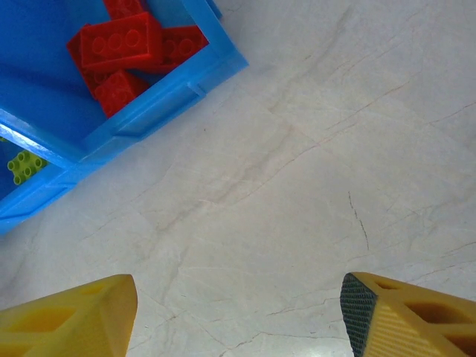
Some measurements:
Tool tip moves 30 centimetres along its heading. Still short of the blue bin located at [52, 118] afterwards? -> Nope.
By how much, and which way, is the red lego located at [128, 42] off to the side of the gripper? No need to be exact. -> Left by 8 centimetres.
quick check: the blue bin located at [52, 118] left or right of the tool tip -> Left.
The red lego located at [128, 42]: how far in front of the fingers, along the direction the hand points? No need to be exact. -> 18 centimetres.
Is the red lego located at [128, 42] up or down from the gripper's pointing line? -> Up.
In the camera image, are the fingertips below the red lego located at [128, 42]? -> Yep.
